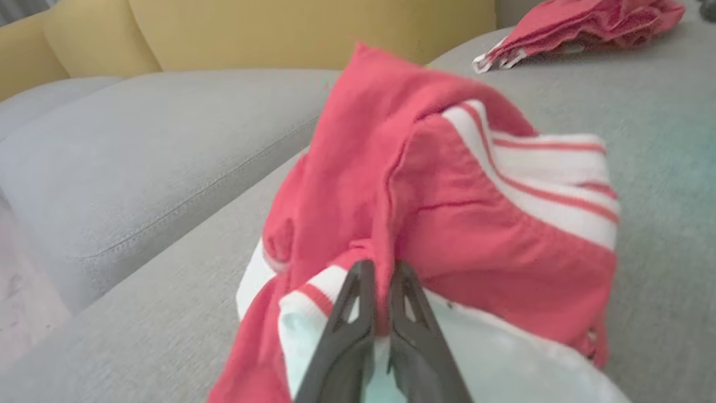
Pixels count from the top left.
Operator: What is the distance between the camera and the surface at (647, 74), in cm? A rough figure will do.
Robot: 32
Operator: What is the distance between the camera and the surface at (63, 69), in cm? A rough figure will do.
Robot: 221
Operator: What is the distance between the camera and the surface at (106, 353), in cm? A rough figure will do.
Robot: 22
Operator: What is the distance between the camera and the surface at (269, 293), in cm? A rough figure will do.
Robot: 15
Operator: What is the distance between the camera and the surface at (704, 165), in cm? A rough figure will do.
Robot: 21
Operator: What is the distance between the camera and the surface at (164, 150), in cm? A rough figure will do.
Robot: 56
